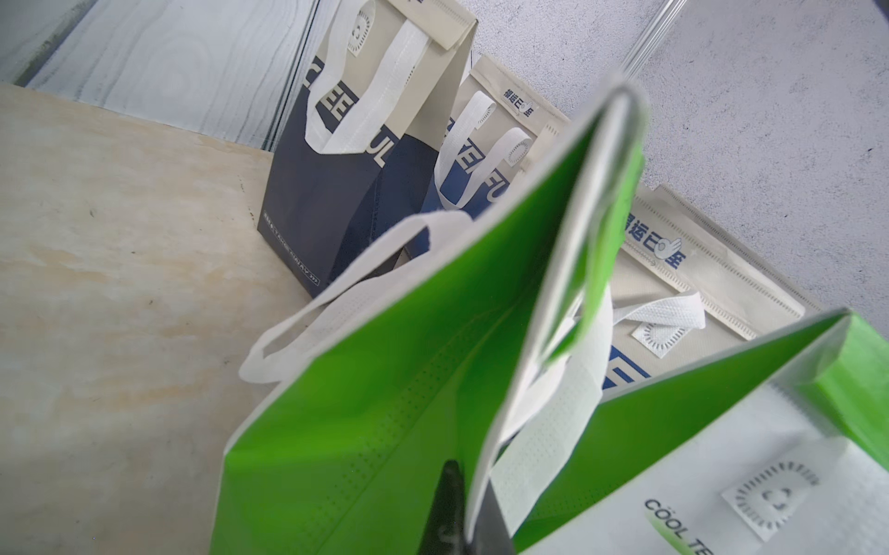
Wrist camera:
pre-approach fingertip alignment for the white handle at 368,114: 6 centimeters to the left; 10 centimeters up
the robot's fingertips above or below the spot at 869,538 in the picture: above
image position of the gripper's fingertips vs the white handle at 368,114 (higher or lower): lower
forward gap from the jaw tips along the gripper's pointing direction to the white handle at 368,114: 20 centimeters
